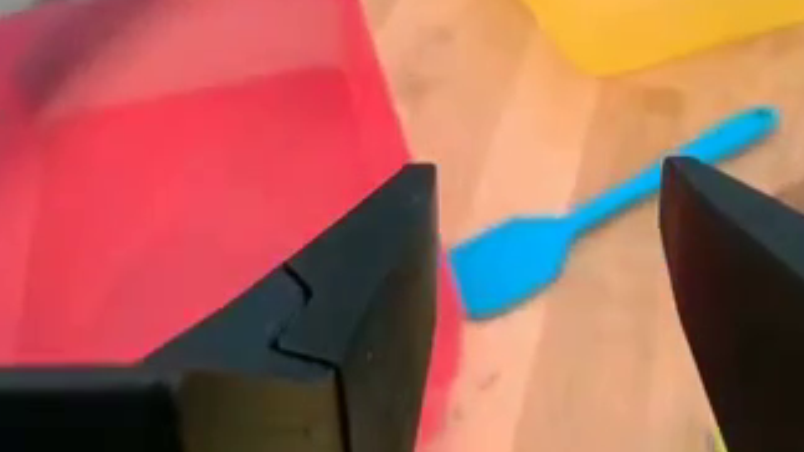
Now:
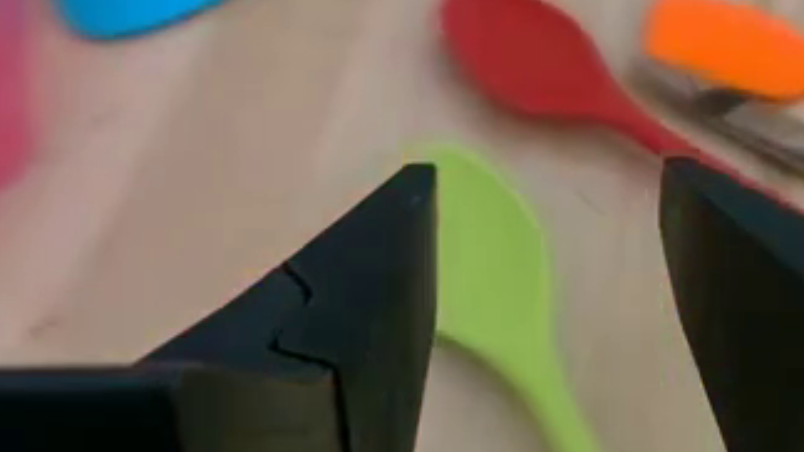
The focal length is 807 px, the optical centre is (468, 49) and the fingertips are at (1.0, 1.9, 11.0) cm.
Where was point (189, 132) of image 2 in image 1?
[553, 392]
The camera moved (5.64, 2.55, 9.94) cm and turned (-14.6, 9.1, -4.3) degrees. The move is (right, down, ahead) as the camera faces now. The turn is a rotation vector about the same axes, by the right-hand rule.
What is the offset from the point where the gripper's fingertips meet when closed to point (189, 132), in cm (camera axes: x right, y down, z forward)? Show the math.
In image 1: (553, 392)
Lens distortion: small
Without the rotation = (553, 392) rotated by (14.6, -9.1, 4.3) degrees = (406, 168)
Disparity in x = 406 - 189 = 217 px
Pixels from centre = 406 - 468 = -62 px
Depth = (focal length * move right - pixels from centre * move ahead) / disparity = (807 * 5.64 - (-62) * 9.94) / 217 = (4551.48 - (-616.28)) / 217 = 5167.76 / 217 = 23.8 cm
Right of the camera = (x - centre x) * depth / focal length = (189 - 468) * 23.8 / 807 = -8.2 cm
Down from the camera = (y - centre y) * depth / focal length = (132 - 49) * 23.8 / 807 = 2.4 cm
Offset = (right, down, depth) - fingertips = (-8.2, 2.4, 23.8) - (1.0, 1.9, 11.0) = (-9.2, 0.5, 12.8) cm
Between the fingers? no
